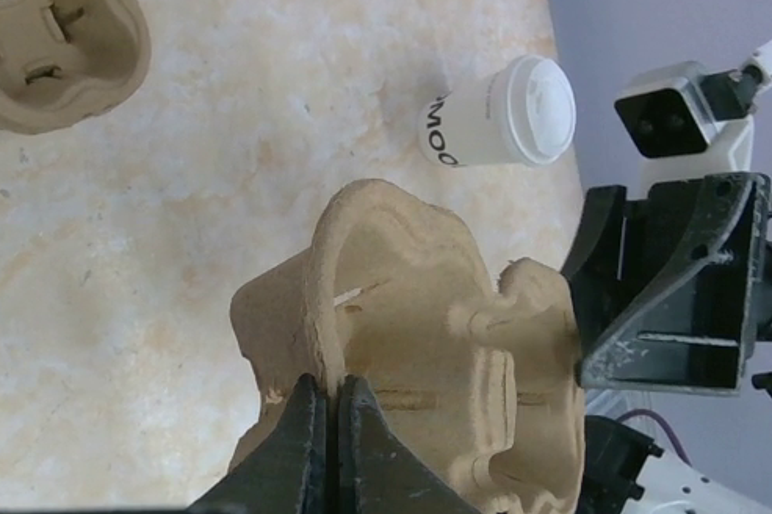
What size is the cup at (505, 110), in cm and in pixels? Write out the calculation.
Physical span ~ 13.0 cm
Edge pixels: (423, 112), (574, 109)
Span in the image = sqrt((574 - 423)**2 + (112 - 109)**2) = 151 px
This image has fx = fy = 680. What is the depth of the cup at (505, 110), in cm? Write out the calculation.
Depth = focal length * physical span / span in the image = 680 * 13.0 / 151 = 58.5 cm
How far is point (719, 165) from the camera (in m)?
0.333
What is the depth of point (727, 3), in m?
0.687
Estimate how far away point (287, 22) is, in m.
0.528
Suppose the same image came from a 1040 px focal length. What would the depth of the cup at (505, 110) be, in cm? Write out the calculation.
Depth = focal length * physical span / span in the image = 1040 * 13.0 / 151 = 89.5 cm
